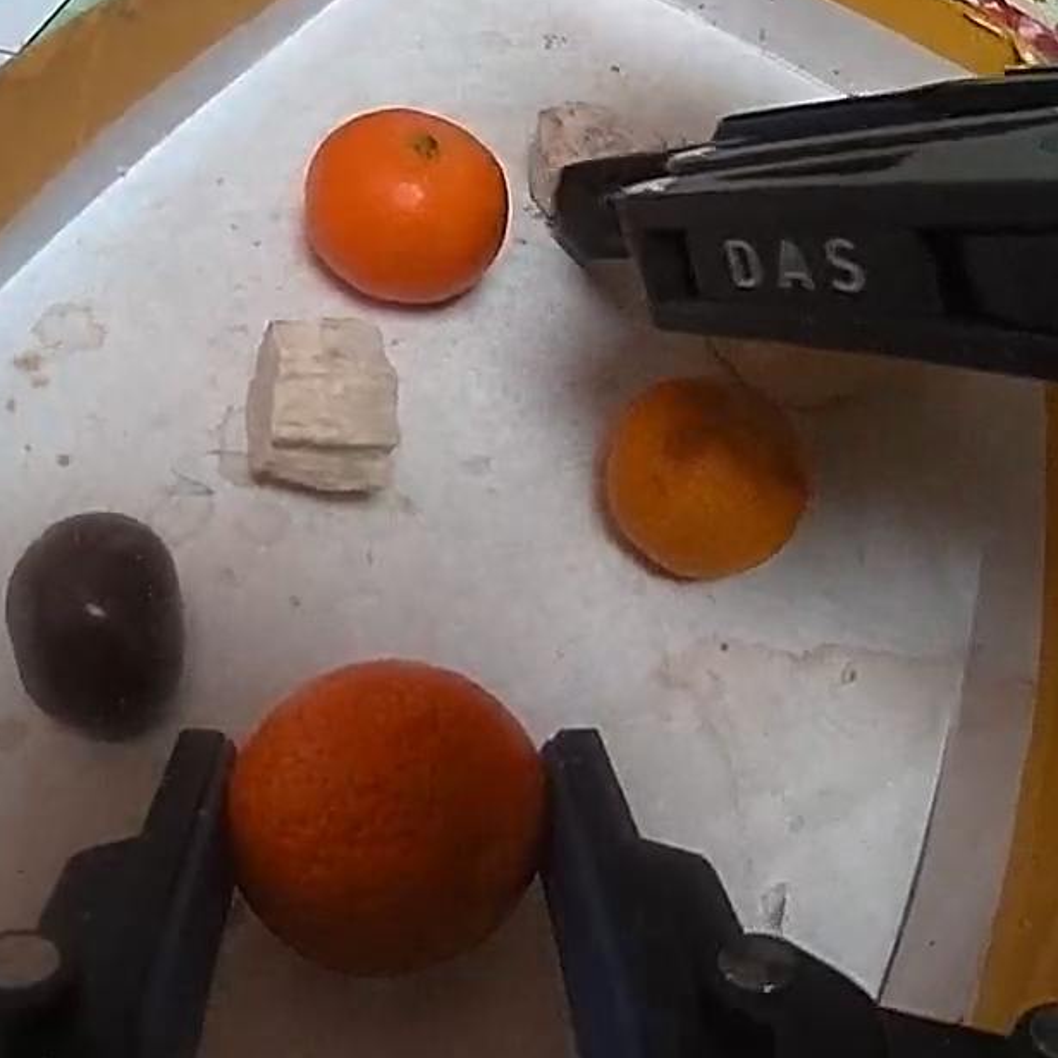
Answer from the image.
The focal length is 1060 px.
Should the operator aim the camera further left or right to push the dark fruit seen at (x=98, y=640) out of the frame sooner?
right
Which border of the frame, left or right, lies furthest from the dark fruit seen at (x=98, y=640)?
right
